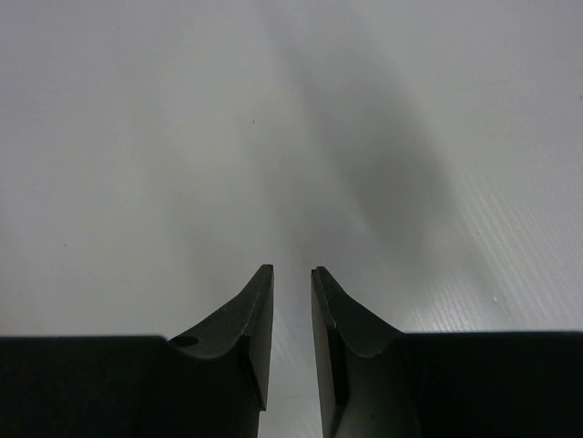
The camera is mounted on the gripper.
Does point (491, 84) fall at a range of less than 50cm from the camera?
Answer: yes
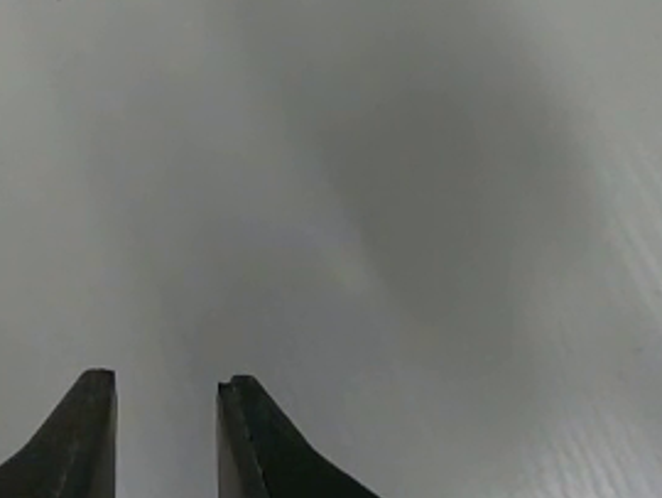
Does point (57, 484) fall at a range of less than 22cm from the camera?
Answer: yes
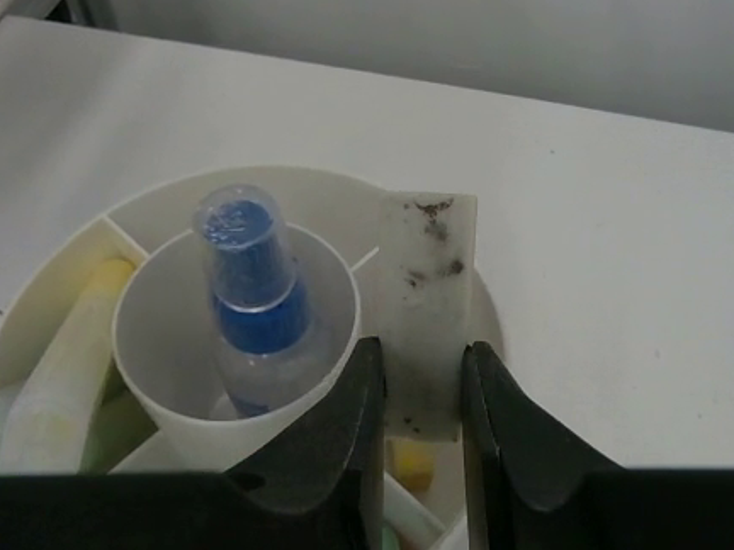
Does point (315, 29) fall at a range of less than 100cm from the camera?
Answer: yes
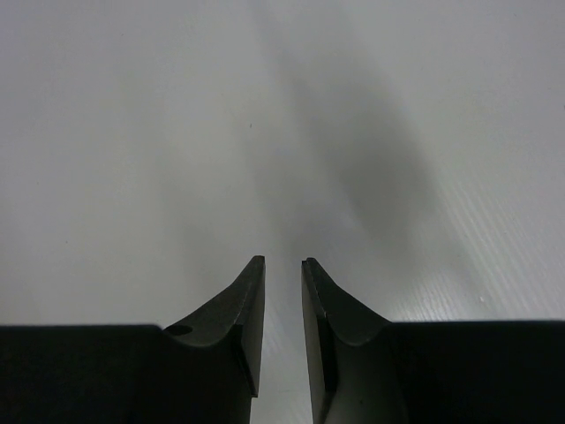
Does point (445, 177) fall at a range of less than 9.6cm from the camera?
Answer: no
